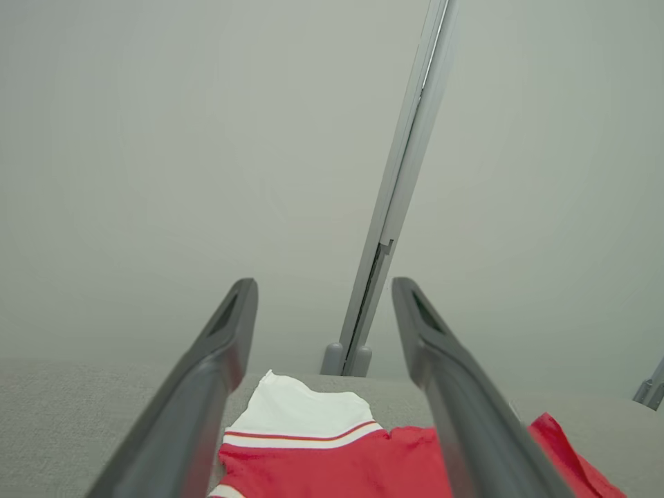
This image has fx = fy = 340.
Input: Pick the farther one: the spot at (99, 114) or the spot at (449, 425).
Output: The spot at (99, 114)
Input: Determine whether the spot at (577, 203) or the spot at (42, 365) is closer to the camera.
Output: The spot at (42, 365)
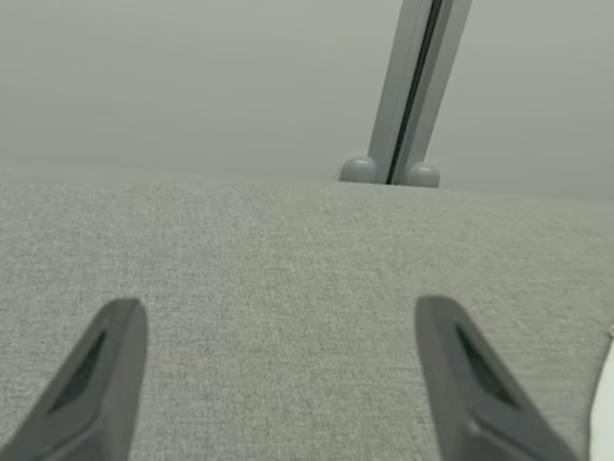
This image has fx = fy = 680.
Input: Pick the farther one: the spot at (362, 311) or the spot at (553, 2).
Output: The spot at (553, 2)
Input: Determine whether the spot at (444, 43) or the spot at (131, 240) is closer to the camera.
Output: The spot at (131, 240)
